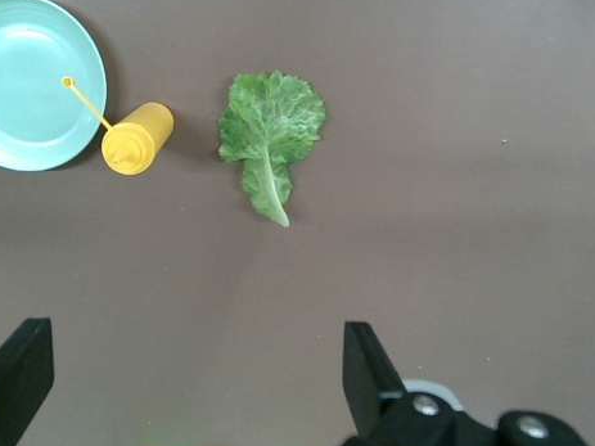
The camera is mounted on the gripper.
[INFO] wrist-cam vertical offset from the gripper's centerline to the green lettuce leaf: Up 2.1 inches.
[INFO] the green lettuce leaf along-axis offset from the jaw tips: 15.6 inches.
[INFO] L/R of the green lettuce leaf w.r.t. gripper: Right.
